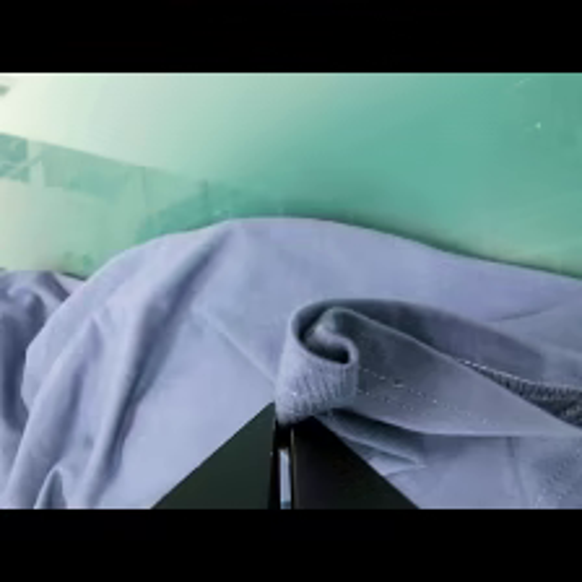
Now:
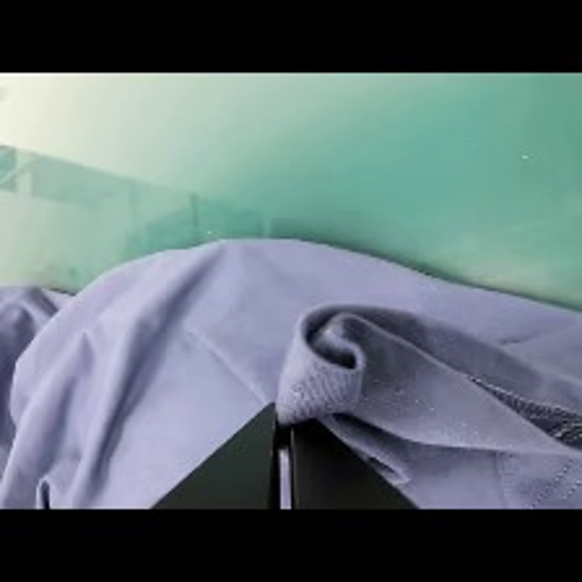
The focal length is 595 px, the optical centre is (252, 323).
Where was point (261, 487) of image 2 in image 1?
on the gripper
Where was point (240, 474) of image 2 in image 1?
on the gripper
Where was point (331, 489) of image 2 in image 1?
on the gripper
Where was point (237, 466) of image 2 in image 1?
on the gripper
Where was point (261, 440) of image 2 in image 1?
on the gripper
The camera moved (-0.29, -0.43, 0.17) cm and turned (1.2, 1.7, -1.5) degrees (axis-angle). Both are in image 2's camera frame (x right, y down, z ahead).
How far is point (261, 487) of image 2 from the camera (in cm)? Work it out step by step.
Match in image 1: it moves with the camera, so can't triangulate
Estimated depth ≈ 14.0 cm
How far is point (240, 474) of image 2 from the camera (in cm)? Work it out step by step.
Match in image 1: it moves with the camera, so can't triangulate
Estimated depth ≈ 14.1 cm
